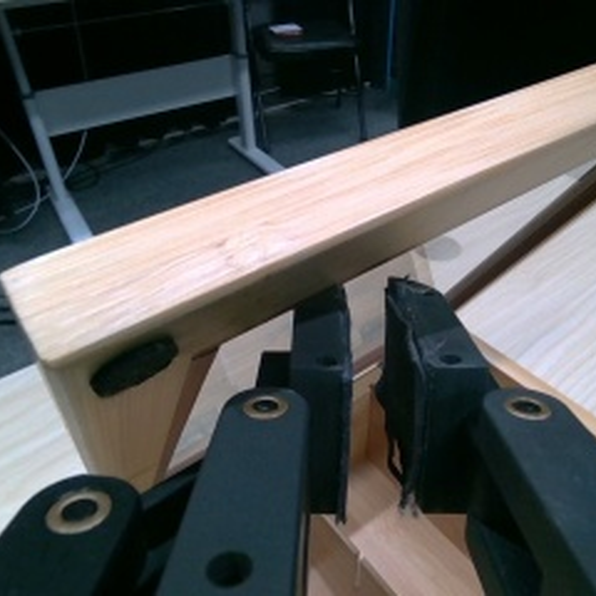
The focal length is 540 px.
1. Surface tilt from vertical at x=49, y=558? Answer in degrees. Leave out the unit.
75
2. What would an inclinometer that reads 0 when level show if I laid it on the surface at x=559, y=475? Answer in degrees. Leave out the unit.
18
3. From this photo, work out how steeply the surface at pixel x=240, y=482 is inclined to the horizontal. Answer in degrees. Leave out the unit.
16
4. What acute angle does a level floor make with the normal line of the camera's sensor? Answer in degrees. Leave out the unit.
37
